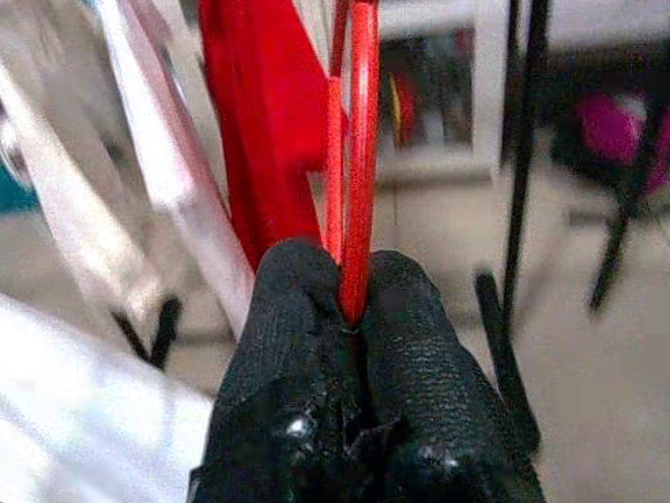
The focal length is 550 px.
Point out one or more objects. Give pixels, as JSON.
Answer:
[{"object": "red hanger", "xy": [354, 102]}]

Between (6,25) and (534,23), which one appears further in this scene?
(534,23)

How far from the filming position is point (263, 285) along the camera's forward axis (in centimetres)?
8.0

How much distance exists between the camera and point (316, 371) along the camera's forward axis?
0.206ft

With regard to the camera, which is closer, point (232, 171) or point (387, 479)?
point (387, 479)

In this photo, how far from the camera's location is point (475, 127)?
1.271m

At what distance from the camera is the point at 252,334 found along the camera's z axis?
0.230ft

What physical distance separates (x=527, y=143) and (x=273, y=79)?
410 millimetres

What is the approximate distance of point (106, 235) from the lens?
556 millimetres

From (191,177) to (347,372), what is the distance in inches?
20.35

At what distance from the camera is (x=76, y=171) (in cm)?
53.1

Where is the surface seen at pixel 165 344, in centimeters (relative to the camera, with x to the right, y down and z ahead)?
(-33.4, 18.2, 106.8)

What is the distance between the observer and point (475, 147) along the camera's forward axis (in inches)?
51.44

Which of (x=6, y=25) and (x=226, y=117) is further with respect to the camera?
(x=226, y=117)

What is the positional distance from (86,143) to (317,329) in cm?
61.2

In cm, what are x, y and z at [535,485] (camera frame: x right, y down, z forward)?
(2.2, 2.6, 6.4)

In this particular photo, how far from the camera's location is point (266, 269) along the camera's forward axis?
0.086 metres

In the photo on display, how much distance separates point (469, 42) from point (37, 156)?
90.4 cm
